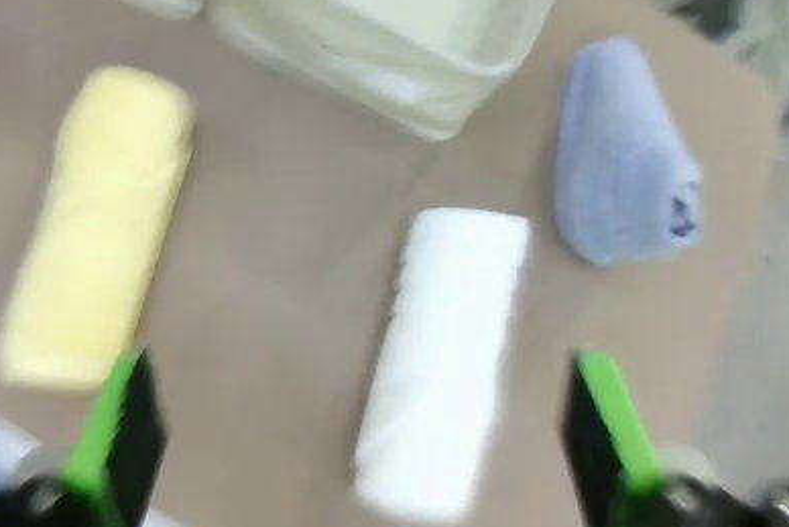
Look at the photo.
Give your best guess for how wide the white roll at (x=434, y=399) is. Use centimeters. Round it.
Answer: 8 centimeters
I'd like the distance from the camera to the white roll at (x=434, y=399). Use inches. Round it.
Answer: 19 inches
